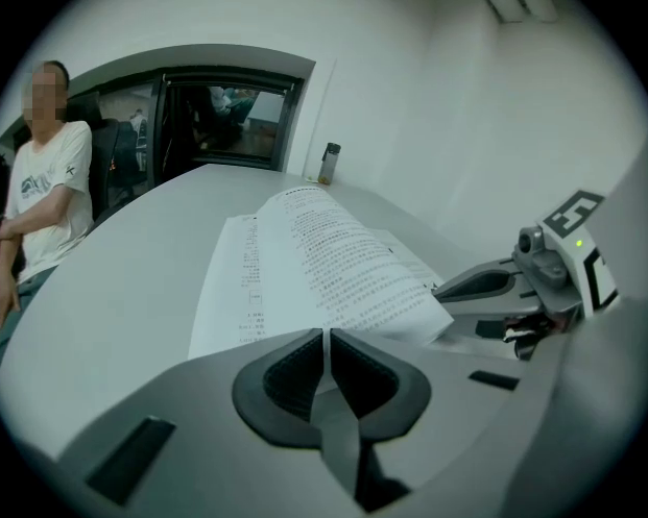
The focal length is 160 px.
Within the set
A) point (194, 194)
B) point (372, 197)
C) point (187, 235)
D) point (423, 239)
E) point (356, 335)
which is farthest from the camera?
point (372, 197)

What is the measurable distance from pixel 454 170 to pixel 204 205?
929 mm

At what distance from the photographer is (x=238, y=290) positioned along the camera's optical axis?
0.143m

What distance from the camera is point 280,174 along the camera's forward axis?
2.214 feet

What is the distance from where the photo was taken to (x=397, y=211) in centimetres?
66.1

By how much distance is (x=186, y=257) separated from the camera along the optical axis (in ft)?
0.468

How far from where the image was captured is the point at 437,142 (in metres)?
0.567

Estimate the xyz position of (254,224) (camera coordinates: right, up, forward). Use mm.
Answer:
(-107, 52, 226)

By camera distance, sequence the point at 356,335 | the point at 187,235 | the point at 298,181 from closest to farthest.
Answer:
the point at 356,335
the point at 187,235
the point at 298,181

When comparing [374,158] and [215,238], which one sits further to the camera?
[374,158]

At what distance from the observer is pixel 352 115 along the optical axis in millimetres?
656

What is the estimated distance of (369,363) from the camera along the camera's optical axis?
0.218ft

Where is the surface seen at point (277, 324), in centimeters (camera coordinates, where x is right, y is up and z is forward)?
(-4.0, -5.7, 12.7)

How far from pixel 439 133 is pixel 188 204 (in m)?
1.031

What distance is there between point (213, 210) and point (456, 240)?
83.7 centimetres

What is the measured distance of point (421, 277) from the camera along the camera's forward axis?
237 mm

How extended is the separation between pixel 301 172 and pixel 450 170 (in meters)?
0.746

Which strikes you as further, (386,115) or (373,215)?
(386,115)

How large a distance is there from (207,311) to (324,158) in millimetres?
771

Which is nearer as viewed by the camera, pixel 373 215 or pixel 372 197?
pixel 373 215

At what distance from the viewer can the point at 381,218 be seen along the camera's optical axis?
0.470m

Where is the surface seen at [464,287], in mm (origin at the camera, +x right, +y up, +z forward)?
(143, -30, 127)

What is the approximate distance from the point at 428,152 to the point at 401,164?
0.586 ft
